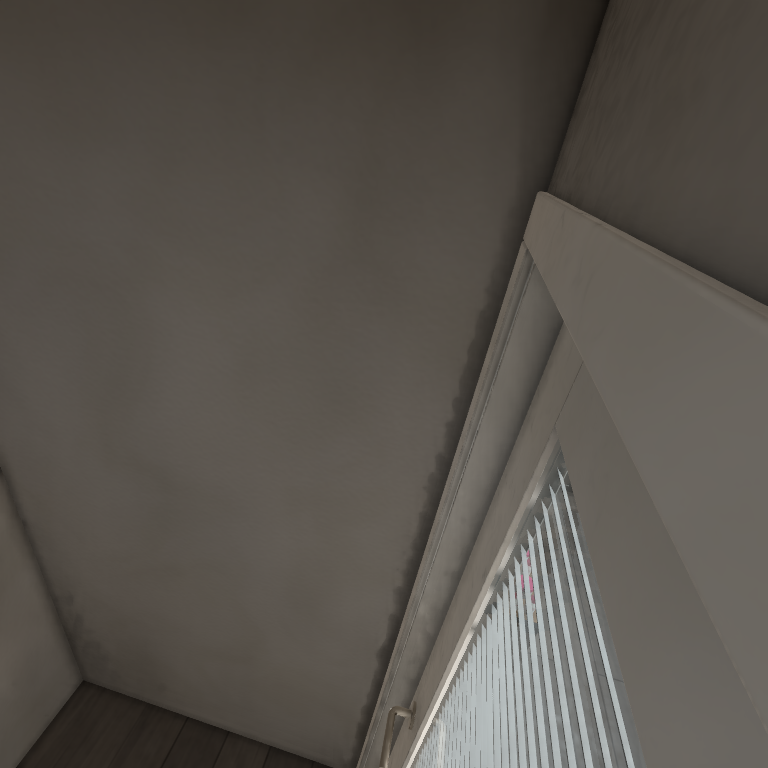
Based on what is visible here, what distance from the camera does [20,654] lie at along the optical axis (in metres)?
1.403

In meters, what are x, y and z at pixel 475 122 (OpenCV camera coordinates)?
(0.125, -0.357, 0.572)

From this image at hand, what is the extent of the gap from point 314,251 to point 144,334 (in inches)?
16.57

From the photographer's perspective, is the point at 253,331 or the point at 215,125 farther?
the point at 253,331

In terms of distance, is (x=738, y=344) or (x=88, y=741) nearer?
(x=738, y=344)

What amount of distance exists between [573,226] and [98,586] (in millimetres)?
1695

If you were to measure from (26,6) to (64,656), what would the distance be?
201.6 cm

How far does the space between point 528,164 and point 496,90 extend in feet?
0.333

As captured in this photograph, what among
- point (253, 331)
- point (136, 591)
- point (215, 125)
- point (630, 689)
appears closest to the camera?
point (630, 689)

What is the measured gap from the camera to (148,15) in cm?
59.4

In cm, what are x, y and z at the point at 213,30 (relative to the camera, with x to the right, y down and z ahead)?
(-23.8, -49.4, 58.6)

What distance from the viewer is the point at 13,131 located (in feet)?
2.342

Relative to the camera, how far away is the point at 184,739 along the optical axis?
64.86 inches

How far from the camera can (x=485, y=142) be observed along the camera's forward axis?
1.904 feet

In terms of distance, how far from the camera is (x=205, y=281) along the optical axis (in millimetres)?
771

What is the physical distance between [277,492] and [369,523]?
22.9cm

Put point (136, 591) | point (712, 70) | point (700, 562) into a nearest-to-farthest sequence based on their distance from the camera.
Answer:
1. point (700, 562)
2. point (712, 70)
3. point (136, 591)

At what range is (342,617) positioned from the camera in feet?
3.834

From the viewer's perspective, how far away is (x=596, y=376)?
0.208 meters

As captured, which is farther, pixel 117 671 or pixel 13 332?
pixel 117 671

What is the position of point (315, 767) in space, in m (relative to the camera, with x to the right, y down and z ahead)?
(-0.268, 1.499, 1.638)

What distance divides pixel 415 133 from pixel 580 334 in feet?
1.572

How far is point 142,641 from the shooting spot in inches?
58.51
